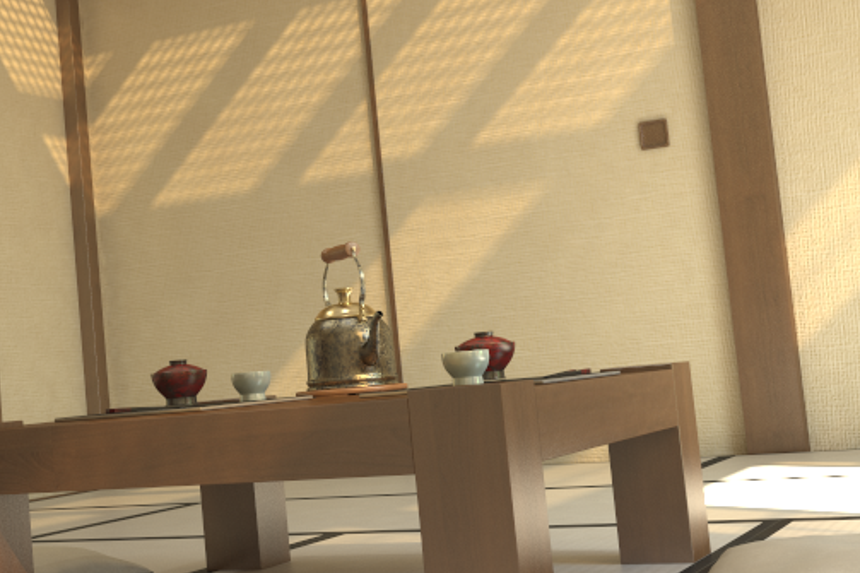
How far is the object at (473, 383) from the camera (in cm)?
246.6
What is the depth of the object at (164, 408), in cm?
272.0
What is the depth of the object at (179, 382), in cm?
268.4
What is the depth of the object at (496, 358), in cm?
252.5
